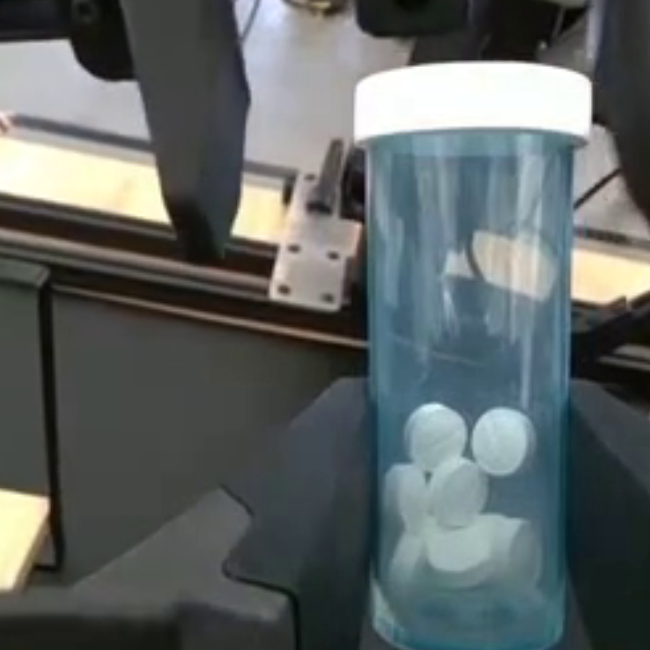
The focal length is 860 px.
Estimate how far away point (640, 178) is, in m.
0.105
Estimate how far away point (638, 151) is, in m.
0.105
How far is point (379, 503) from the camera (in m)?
0.097
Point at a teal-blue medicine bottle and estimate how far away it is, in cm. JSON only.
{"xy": [469, 405], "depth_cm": 9.2}
